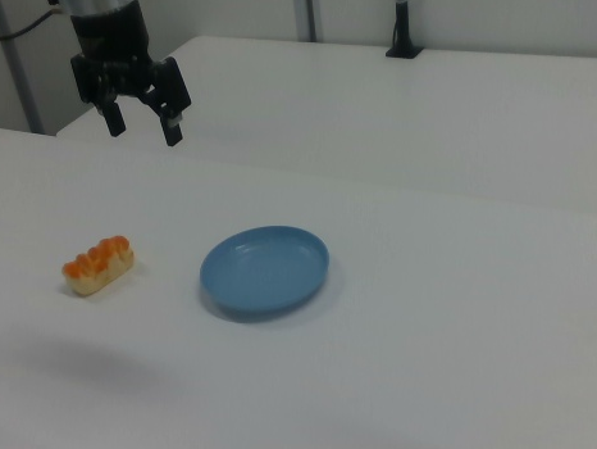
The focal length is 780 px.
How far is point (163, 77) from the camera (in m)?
0.843
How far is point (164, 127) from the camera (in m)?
0.891
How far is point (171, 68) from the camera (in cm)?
85.2
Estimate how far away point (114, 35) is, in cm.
82.8
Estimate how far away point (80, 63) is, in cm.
90.4
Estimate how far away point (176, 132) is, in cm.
89.4
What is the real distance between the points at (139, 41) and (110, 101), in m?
0.117
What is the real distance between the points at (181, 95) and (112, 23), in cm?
10.8
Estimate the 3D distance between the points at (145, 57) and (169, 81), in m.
0.041
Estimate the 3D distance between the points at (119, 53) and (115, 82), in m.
0.059
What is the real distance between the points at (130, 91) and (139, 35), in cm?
7.0
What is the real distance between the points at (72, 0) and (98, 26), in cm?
3.6
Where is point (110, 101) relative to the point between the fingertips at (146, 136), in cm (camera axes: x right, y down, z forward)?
-4.4, -4.2, 0.2
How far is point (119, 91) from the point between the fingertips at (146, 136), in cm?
6.6
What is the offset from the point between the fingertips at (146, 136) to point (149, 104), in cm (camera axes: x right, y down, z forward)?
1.4, -3.0, -5.8
